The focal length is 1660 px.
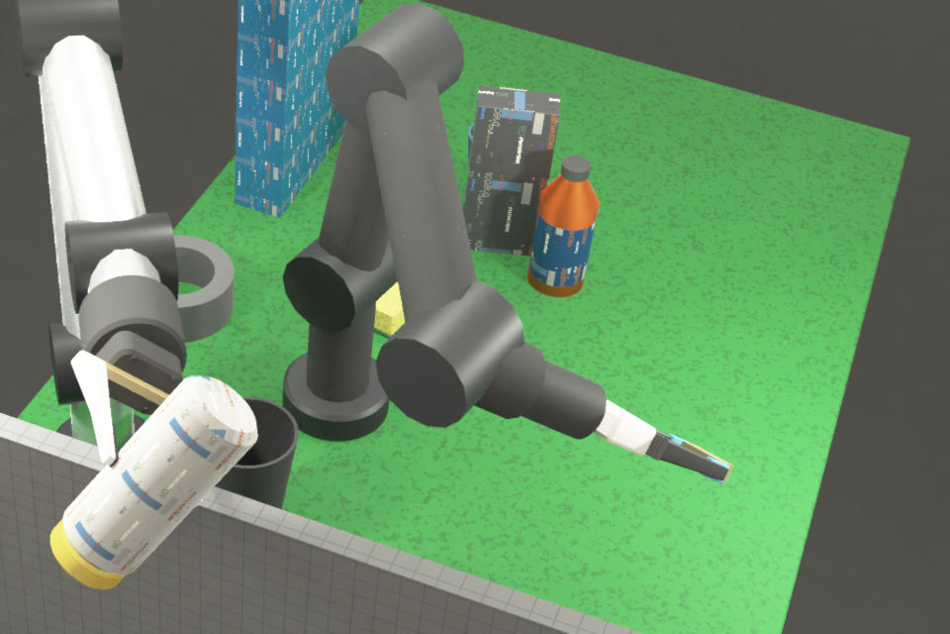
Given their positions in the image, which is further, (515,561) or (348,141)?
(515,561)

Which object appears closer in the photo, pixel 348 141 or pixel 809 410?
pixel 348 141

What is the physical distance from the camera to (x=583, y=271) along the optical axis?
1799mm

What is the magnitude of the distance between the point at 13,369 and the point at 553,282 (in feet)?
4.126

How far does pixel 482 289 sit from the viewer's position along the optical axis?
126.1cm

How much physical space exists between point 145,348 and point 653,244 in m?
0.848

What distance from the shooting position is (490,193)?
5.895ft

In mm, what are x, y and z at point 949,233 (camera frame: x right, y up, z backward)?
(941, 166, -3291)

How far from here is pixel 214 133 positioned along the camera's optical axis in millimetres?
3273

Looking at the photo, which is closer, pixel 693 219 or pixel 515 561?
pixel 515 561

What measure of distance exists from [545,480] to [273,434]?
0.901 ft

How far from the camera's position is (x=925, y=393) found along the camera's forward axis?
9.586 ft

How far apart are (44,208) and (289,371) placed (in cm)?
156.5

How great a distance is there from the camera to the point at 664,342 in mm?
1768

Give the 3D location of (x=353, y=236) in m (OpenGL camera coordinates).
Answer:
(-0.106, 0.071, -1.456)

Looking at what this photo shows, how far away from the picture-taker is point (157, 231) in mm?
1279

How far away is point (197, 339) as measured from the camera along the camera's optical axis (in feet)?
5.542
